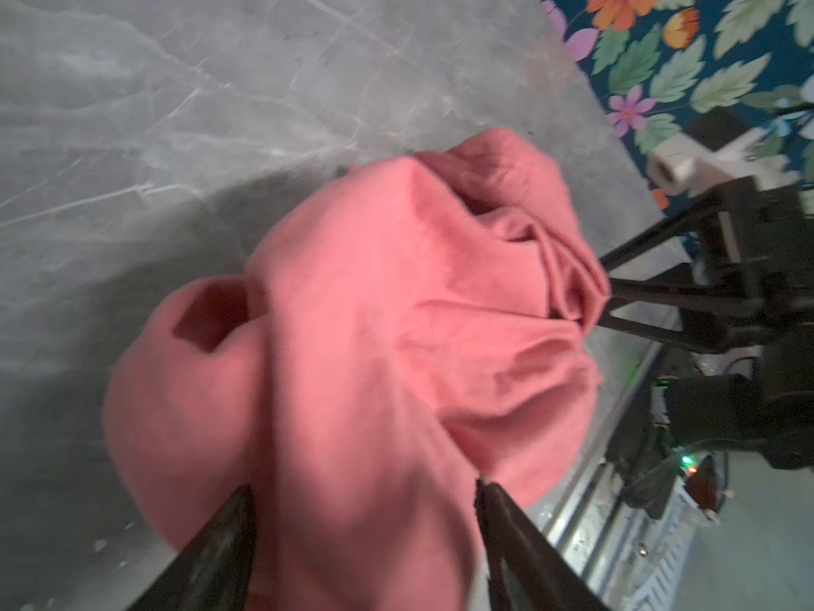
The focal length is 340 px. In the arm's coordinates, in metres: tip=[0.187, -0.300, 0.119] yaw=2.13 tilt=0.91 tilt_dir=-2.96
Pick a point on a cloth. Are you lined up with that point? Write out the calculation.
Cloth: at (373, 372)
Going straight down, the gripper lands at: (369, 505)
Gap right in the picture ≈ 0.003 m
Gap up in the picture ≈ 0.036 m
Picture right, in the arm's axes = (cos(yaw), sin(yaw)) = (cos(2.13), sin(2.13)) = (-0.531, 0.848)
Picture up, in the arm's axes = (-sin(yaw), cos(yaw)) = (-0.848, -0.531)
Move = gap right × picture right + gap up × picture up = 0.003 × (-0.531, 0.848) + 0.036 × (-0.848, -0.531) = (-0.032, -0.017) m
Target = tip + move = (0.187, -0.300) + (-0.032, -0.017) = (0.155, -0.317) m
Distance to move = √((-0.032)² + (-0.017)²) = 0.036 m
Lined up (within 0.02 m)? 0.036 ≥ 0.02, so no
